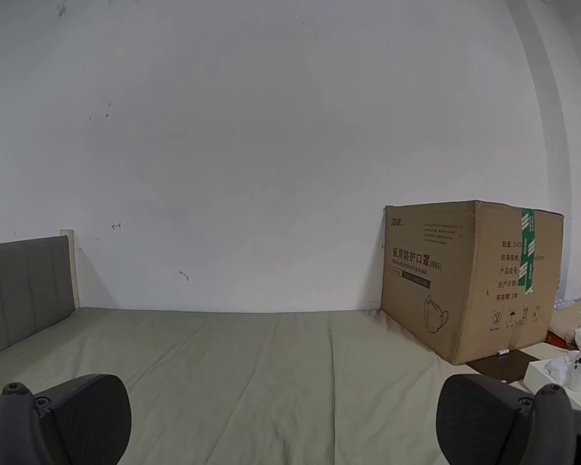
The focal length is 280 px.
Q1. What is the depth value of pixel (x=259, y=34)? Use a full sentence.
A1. Relative to the camera, pixel (x=259, y=34) sits at a depth of 1.149 m.

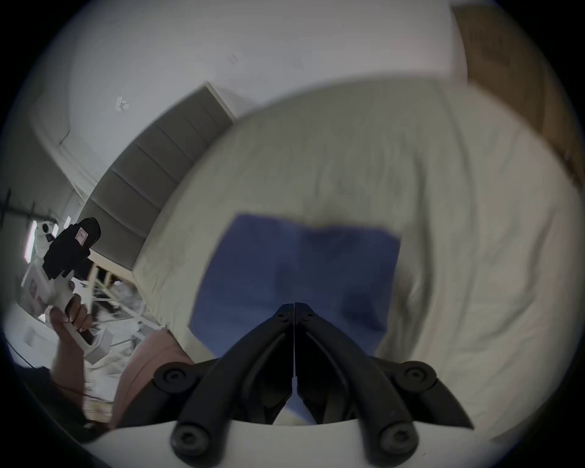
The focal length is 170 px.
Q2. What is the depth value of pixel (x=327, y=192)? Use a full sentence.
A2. Relative to the camera, pixel (x=327, y=192) sits at a depth of 0.228 m.

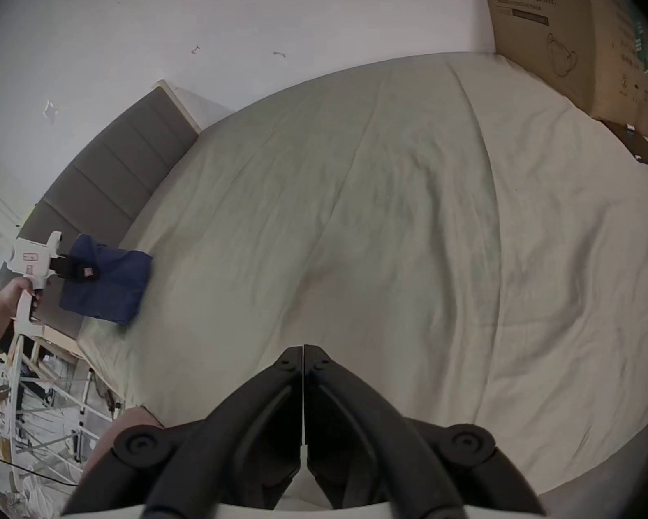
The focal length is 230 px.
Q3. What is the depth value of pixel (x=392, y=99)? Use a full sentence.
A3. Relative to the camera, pixel (x=392, y=99) sits at a depth of 0.461 m.

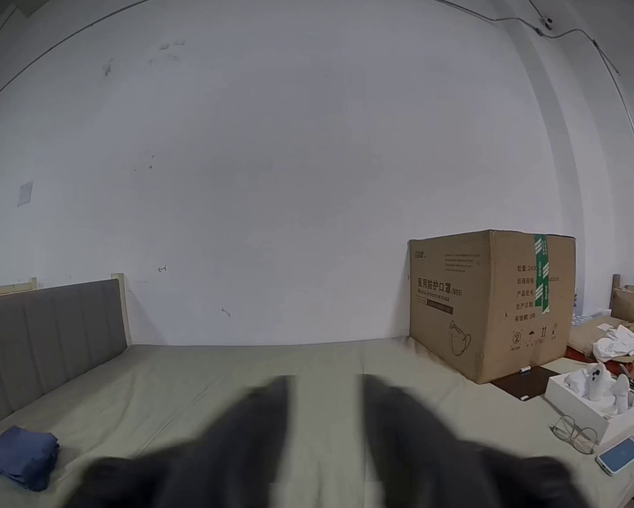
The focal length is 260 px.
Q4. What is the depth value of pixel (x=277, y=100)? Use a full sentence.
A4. Relative to the camera, pixel (x=277, y=100) sits at a depth of 1.212 m.

